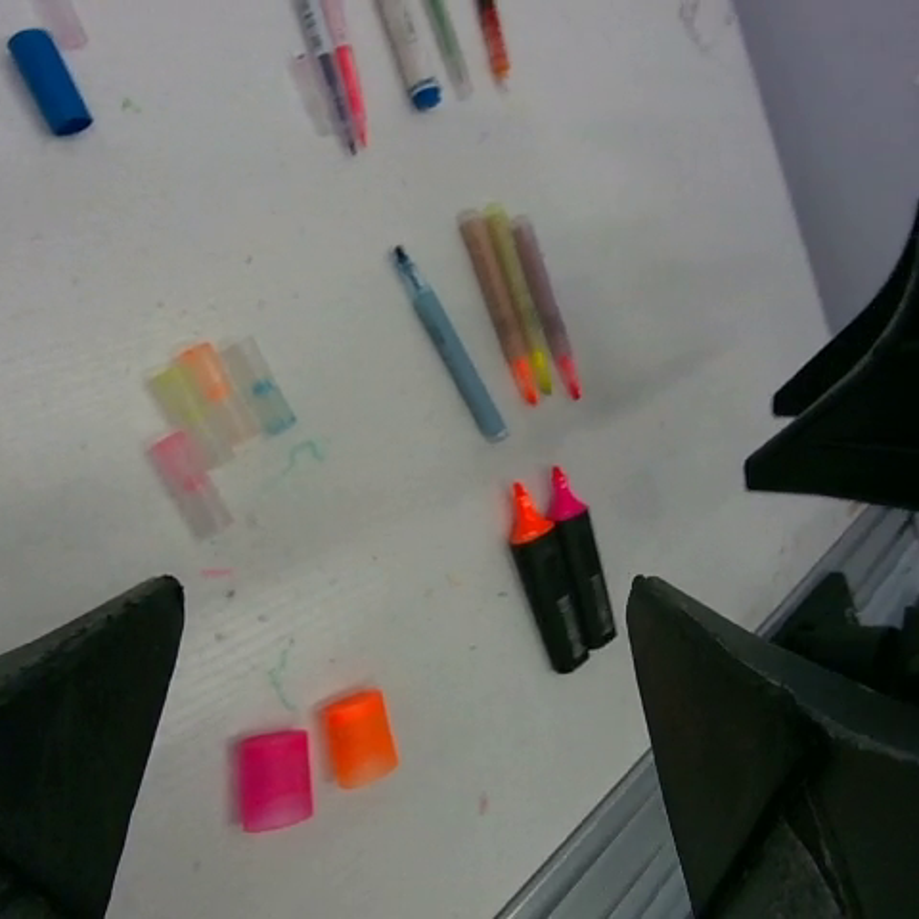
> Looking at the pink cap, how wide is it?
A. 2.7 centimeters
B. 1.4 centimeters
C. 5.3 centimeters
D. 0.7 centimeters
A. 2.7 centimeters
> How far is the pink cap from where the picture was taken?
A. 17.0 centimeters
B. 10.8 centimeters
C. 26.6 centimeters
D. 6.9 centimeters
C. 26.6 centimeters
